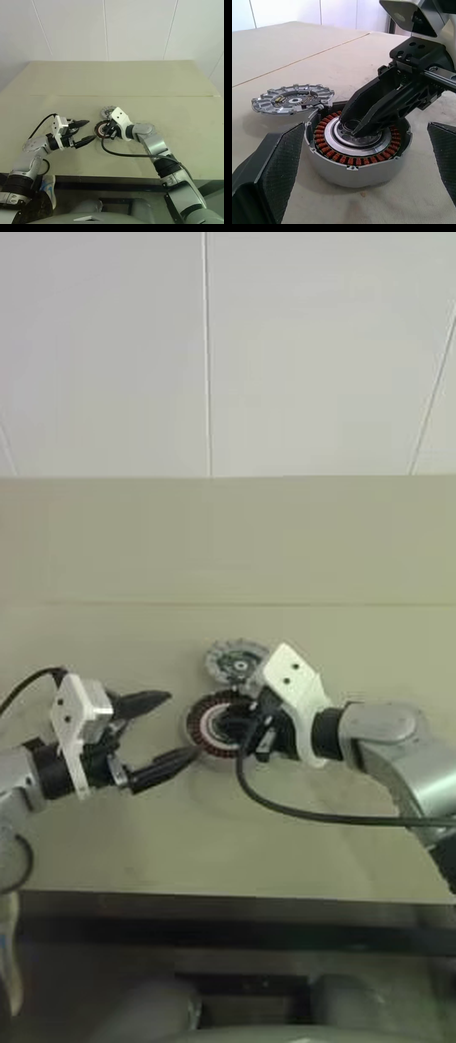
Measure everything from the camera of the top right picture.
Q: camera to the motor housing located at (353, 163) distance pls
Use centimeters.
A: ~13.7 centimeters.
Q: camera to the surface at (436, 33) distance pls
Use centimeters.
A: ~13.2 centimeters.
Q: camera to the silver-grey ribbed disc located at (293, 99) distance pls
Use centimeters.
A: ~21.2 centimeters.
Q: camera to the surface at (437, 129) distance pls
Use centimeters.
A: ~9.2 centimeters.
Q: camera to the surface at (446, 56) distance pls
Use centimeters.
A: ~14.7 centimeters.
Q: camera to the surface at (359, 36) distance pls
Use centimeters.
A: ~59.5 centimeters.
